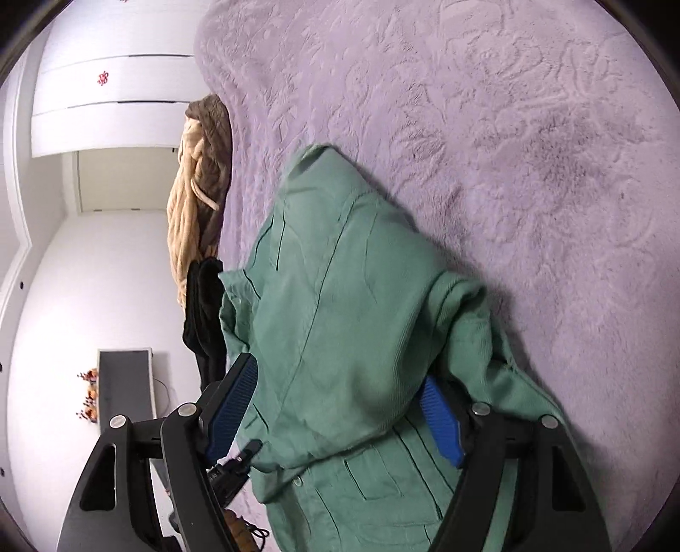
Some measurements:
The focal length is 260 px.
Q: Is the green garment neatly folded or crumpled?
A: Crumpled and bunched up
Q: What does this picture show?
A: A gripper with two black jaws and blue pads is at a crumpled green garment on a light purple bedspread, with other clothes and a white-walled room in the background.
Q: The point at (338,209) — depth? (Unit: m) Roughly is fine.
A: 0.15
